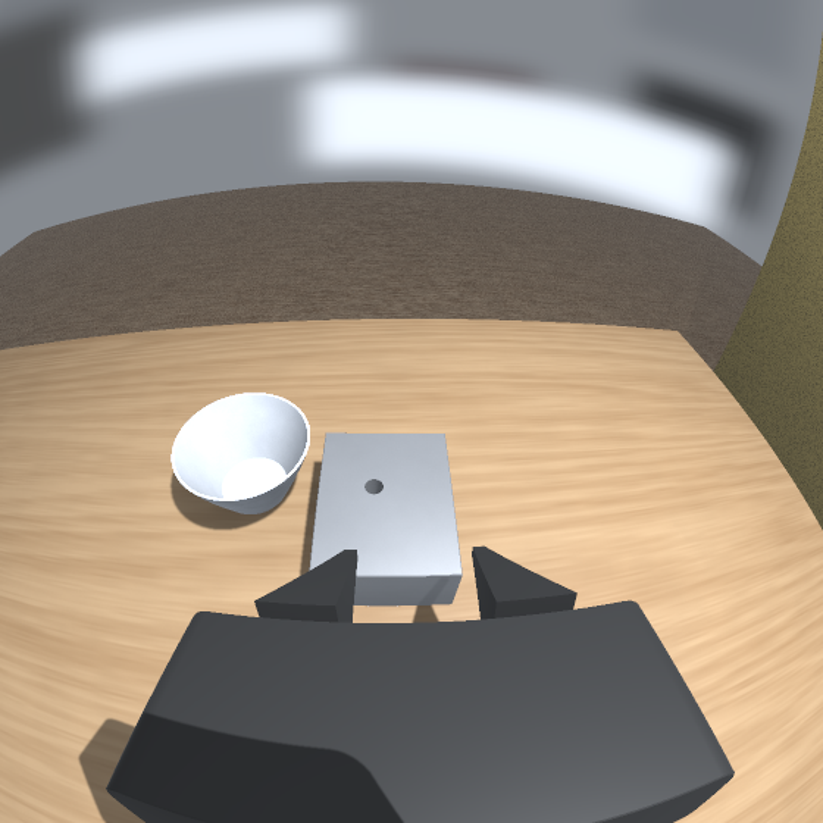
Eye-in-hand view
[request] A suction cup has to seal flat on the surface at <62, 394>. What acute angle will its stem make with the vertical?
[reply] 0 degrees
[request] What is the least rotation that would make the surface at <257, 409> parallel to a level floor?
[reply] 67 degrees
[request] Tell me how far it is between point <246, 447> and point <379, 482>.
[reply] 4 in
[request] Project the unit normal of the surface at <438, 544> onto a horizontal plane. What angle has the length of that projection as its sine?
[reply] 0 degrees
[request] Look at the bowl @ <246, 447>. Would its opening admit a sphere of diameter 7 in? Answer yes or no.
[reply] No
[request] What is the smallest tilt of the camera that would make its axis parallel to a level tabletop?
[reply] 43 degrees
